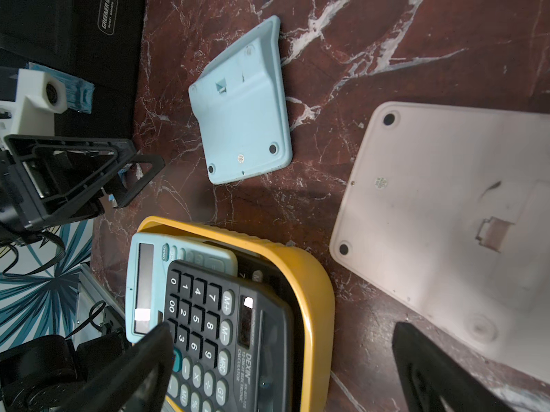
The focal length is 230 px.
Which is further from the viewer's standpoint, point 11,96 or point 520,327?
point 11,96

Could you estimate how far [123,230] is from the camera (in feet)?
1.52

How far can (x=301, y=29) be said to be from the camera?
0.22 metres

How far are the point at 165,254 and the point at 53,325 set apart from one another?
0.61 m

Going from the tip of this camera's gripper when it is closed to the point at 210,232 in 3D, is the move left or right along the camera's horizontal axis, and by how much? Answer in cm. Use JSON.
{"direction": "left", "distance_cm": 5.7}

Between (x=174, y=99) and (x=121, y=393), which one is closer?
(x=121, y=393)

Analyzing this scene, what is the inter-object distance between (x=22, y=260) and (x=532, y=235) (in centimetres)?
82.0

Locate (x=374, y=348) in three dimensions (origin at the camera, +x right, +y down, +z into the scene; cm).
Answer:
(7.7, 10.2, 17.8)

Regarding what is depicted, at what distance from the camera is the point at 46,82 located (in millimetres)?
231

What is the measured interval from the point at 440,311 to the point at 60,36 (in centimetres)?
53.4

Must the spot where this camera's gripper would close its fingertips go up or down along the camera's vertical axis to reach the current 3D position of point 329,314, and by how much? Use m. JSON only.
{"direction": "down", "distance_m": 0.026}

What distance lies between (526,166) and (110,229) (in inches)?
24.50

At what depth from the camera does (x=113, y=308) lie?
48.7 cm

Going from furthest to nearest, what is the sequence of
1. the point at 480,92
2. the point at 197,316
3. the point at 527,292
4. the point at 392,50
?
the point at 197,316, the point at 392,50, the point at 480,92, the point at 527,292

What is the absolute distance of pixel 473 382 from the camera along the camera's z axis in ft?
0.21

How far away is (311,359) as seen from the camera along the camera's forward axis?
137 mm

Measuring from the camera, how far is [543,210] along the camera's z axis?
100mm

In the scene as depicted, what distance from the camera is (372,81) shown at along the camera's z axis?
0.18 m

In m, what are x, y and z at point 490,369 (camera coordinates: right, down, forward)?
(0.130, 0.092, 0.137)

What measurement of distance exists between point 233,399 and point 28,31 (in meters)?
0.48

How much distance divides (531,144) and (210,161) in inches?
10.27

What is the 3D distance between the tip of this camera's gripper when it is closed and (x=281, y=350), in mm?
55

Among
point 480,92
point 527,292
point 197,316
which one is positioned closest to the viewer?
point 527,292

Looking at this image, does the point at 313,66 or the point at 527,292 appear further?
the point at 313,66

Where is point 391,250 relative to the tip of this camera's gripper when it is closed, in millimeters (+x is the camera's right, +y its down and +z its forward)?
(74, -22, 56)

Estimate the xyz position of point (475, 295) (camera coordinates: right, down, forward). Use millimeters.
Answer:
(102, 42, 116)

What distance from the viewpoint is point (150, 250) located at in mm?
267
